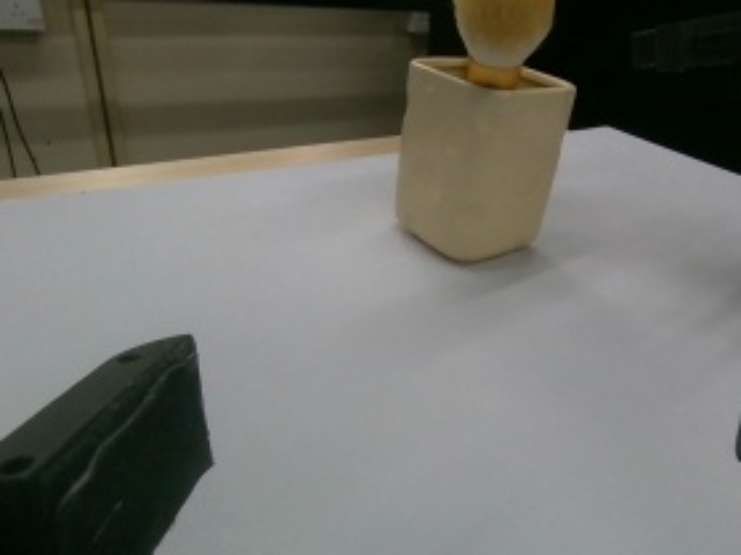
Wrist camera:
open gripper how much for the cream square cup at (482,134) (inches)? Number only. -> 3.8
